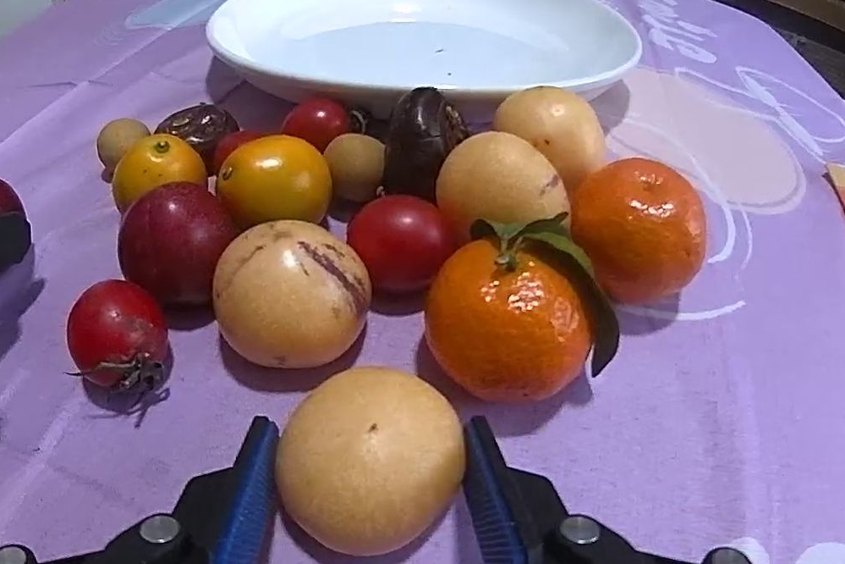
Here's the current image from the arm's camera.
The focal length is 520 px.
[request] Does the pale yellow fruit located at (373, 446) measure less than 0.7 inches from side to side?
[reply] no
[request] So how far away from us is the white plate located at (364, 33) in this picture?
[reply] 30.9 centimetres
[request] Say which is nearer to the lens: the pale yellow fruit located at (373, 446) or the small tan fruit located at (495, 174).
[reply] the pale yellow fruit
